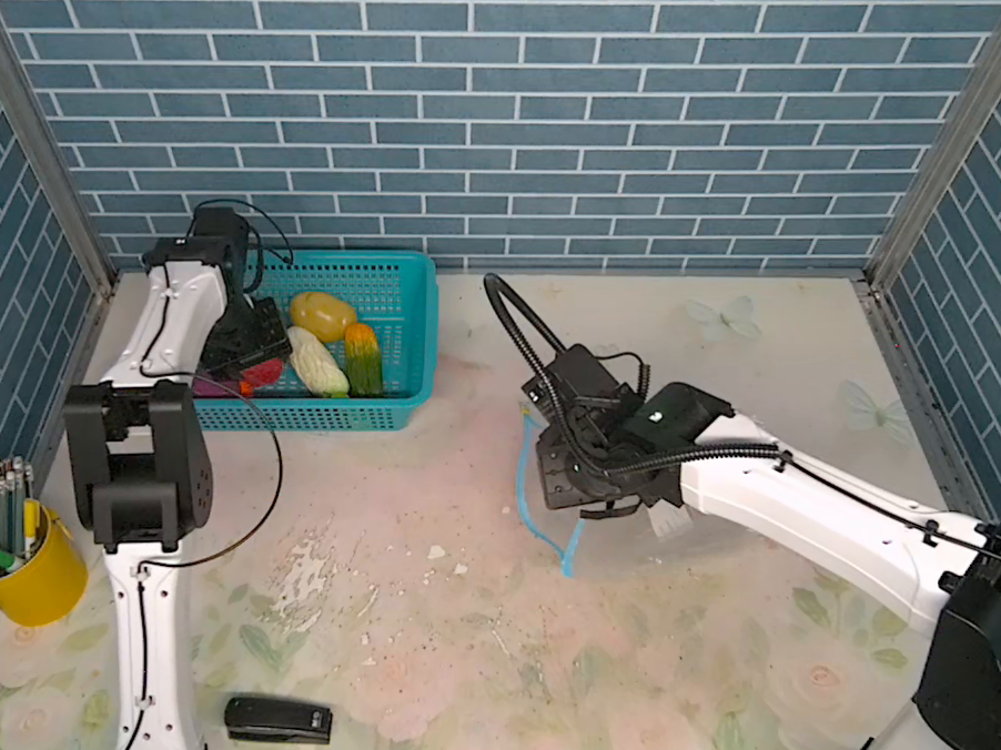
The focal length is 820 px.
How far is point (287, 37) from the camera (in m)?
0.972
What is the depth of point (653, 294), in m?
1.228
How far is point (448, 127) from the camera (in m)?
1.071
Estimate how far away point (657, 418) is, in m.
0.601
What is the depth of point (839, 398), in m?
1.100
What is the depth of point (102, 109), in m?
1.051
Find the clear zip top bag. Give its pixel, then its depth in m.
(586, 540), 0.811 m
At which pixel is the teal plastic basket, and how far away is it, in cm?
(396, 293), 114.4 cm
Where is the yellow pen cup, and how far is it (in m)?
(49, 587), 0.823 m
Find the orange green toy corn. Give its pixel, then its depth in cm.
(361, 352), 108.0 cm
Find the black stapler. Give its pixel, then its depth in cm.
(250, 718), 79.9 cm
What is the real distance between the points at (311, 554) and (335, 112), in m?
0.553
